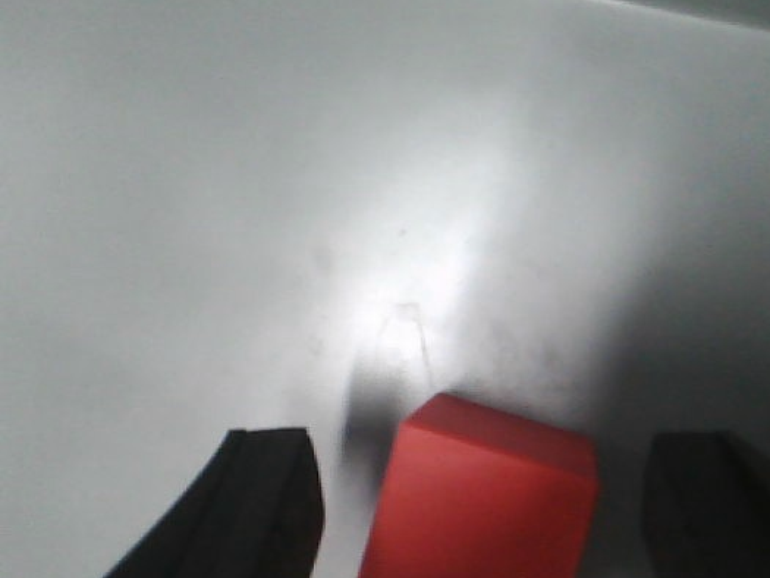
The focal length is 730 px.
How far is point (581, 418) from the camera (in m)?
0.162
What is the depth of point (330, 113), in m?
0.174
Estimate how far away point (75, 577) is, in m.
0.185
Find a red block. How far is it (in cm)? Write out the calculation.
Position in the image: (487, 500)
Endpoints: (378, 502), (578, 561)
Span in pixels = √((578 − 378)² + (561 − 502)²) = 209 px
True span ≈ 3.6 cm
Depth = focal length × true span ÷ span in pixels = 730 × 3.6 ÷ 209 = 12.6 cm
